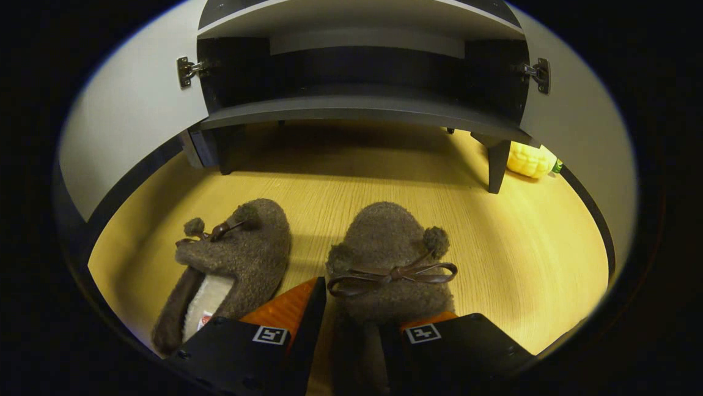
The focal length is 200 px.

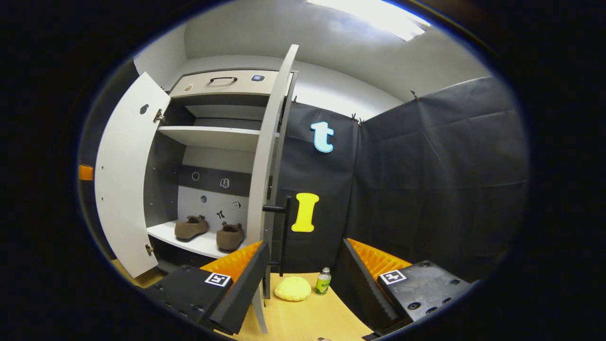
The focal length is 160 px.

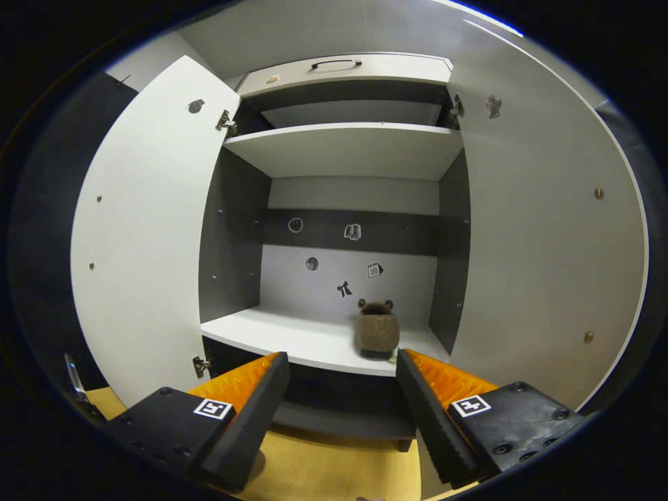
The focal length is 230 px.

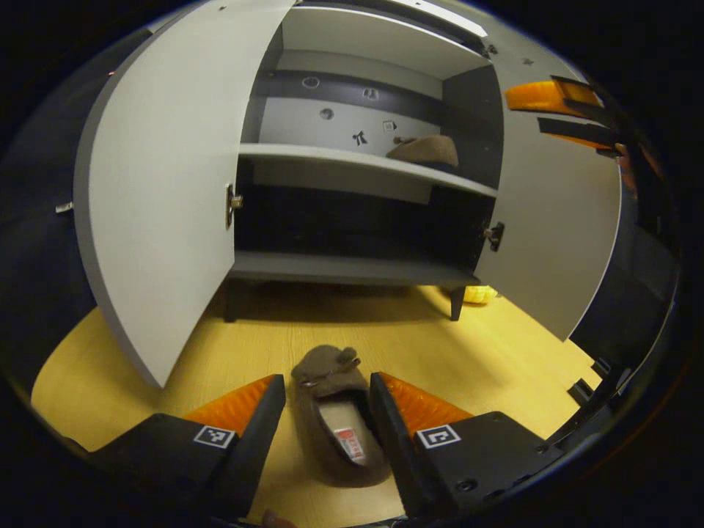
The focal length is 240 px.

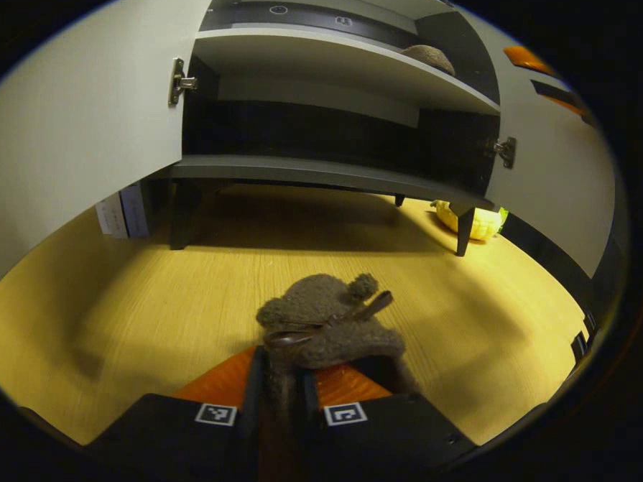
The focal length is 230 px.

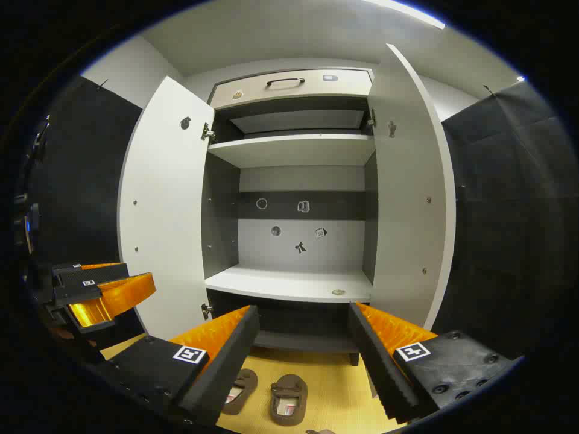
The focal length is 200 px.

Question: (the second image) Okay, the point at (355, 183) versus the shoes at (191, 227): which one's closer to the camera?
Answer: the shoes at (191, 227)

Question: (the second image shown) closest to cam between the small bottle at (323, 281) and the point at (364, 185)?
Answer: the small bottle at (323, 281)

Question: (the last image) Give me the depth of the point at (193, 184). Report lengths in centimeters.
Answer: 47.1 cm

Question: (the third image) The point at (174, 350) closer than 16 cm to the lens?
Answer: no

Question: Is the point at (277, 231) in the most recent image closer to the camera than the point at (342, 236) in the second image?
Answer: yes

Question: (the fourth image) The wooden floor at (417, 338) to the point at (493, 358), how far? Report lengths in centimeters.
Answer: 17.4 cm

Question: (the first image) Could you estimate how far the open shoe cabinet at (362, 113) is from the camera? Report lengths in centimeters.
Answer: 20.0 cm

